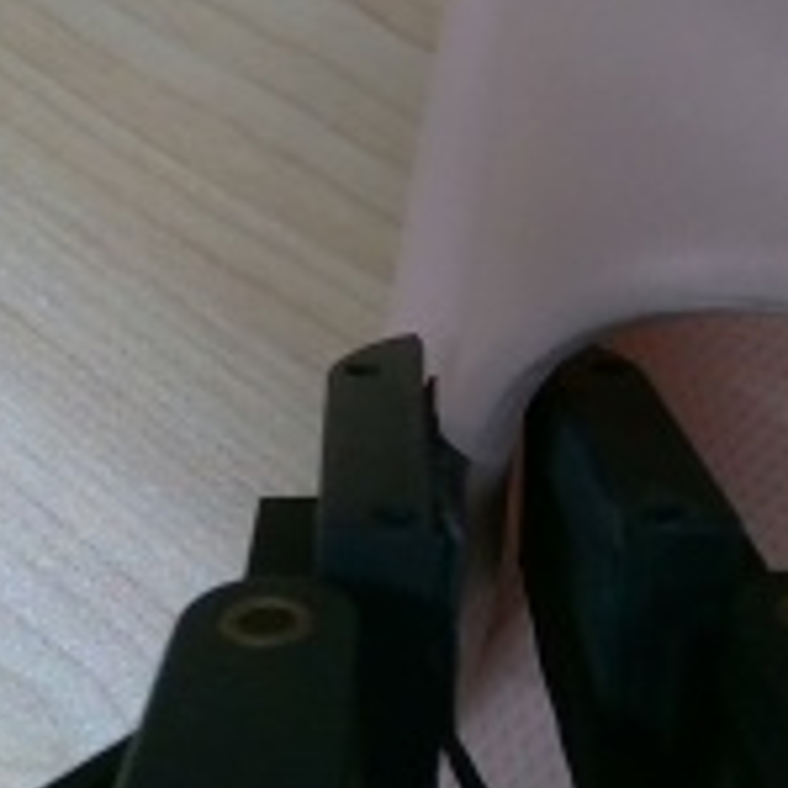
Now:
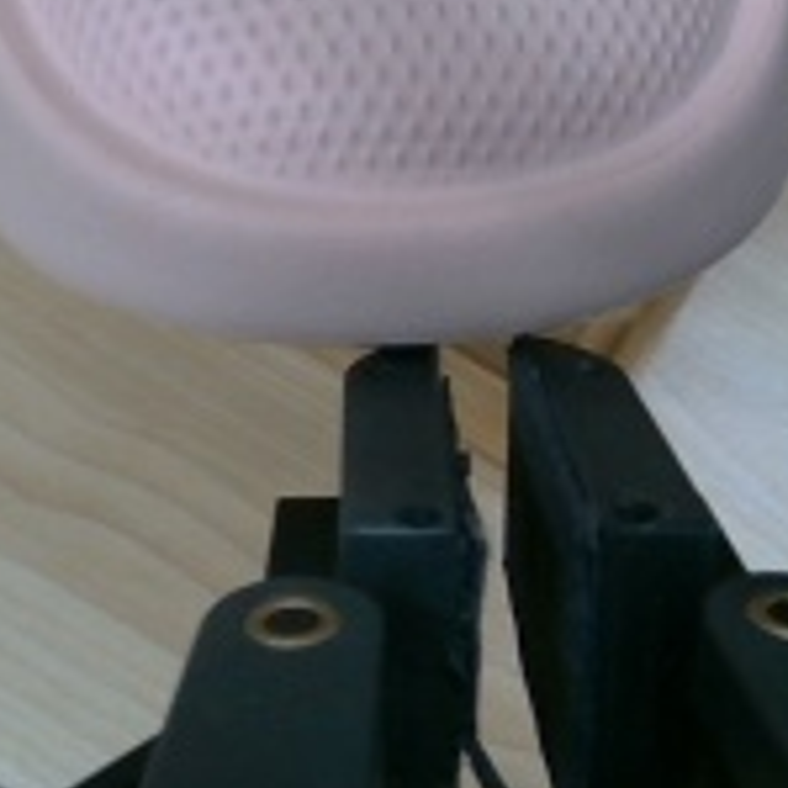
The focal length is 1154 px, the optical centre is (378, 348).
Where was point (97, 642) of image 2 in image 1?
[434, 126]
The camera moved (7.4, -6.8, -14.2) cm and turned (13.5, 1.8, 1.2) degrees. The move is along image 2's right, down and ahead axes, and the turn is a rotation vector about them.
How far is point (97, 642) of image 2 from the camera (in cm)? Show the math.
Same point in image 1: (434, 126)
Lens distortion: small
With the camera's turn undone = (434, 126) rotated by (-13.5, -1.8, -1.2) degrees = (395, 400)
Parallax in x = 395 − 97 = 298 px
Pixels from centre = 395 − 378 = 17 px
Depth = (focal length × move right − pixels from centre × move ahead) / parallax = (1154 × 7.4 − 17 × (-14.2)) / 298 = (8539.6 − (-241.4)) / 298 = 8781 / 298 = 29.5 cm
